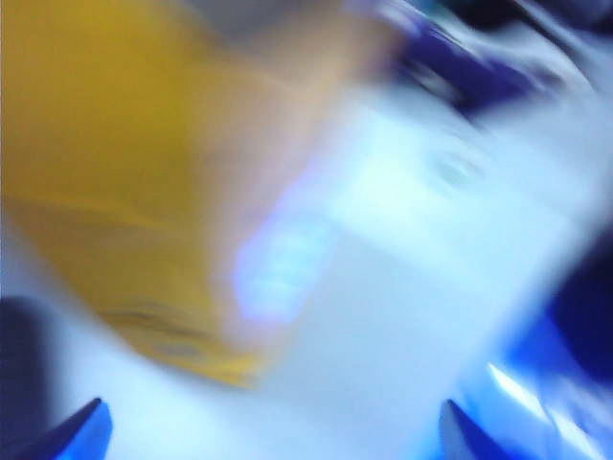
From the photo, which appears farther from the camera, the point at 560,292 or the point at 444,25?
the point at 444,25

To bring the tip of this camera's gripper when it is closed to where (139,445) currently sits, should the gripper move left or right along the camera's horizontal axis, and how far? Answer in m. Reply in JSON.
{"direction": "left", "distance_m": 0.104}

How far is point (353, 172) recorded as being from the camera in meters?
0.407

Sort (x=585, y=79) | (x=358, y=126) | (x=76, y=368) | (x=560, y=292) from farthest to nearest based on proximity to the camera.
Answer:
(x=585, y=79), (x=358, y=126), (x=560, y=292), (x=76, y=368)

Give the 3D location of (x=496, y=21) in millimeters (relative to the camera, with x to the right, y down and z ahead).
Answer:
(196, -225, 470)

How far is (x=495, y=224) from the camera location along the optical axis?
0.391 m

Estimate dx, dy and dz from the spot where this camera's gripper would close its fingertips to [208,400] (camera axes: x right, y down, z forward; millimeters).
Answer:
(-64, 78, 204)

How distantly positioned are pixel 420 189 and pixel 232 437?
0.850 ft

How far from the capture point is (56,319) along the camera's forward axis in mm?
315

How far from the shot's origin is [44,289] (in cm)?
32.5

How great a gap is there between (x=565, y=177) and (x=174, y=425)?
1.331ft

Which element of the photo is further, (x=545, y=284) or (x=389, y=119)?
(x=389, y=119)

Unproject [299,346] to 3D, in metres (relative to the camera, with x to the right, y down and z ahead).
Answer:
(-0.011, 0.085, 0.322)

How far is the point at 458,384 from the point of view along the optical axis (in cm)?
32.0

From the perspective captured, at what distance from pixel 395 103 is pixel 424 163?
80mm

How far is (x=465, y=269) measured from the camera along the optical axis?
14.41 inches

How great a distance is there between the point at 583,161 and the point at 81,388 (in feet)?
1.587

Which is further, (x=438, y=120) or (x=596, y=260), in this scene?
(x=438, y=120)

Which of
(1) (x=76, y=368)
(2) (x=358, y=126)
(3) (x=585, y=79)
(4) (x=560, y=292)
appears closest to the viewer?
(1) (x=76, y=368)

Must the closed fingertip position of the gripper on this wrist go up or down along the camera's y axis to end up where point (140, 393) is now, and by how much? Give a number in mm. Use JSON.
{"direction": "down", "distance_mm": 72}

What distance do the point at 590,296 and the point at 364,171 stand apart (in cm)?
22.0

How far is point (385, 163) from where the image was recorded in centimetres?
41.4

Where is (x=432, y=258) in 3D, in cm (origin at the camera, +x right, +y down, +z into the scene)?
(10.0, 2.3, 36.8)

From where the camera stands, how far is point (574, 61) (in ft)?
1.613

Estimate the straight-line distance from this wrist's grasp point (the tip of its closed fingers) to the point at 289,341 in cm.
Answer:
23.3

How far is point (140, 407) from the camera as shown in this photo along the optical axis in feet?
0.962

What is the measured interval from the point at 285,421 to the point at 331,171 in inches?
8.56
